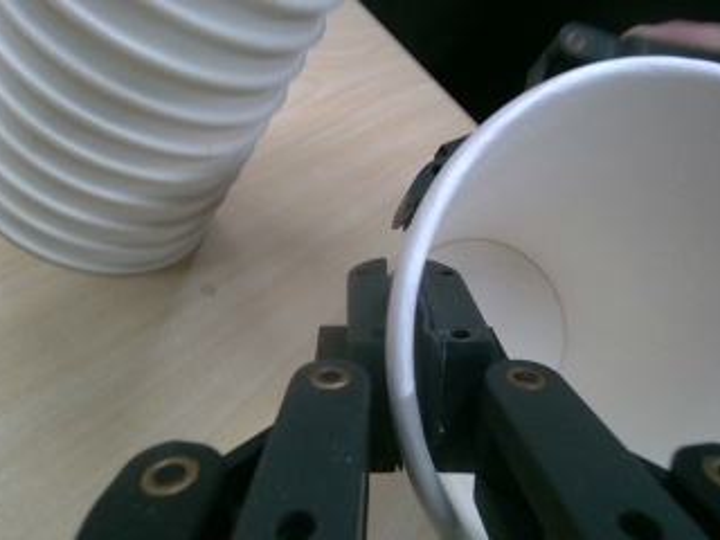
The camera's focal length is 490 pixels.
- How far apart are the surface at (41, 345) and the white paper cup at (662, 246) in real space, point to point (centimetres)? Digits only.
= 19.5
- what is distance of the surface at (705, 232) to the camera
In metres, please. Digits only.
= 0.136
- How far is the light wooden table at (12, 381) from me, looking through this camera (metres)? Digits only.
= 0.140
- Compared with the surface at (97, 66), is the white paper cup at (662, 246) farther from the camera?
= Yes
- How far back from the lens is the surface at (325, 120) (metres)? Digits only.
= 0.332
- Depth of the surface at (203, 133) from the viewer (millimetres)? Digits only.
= 141
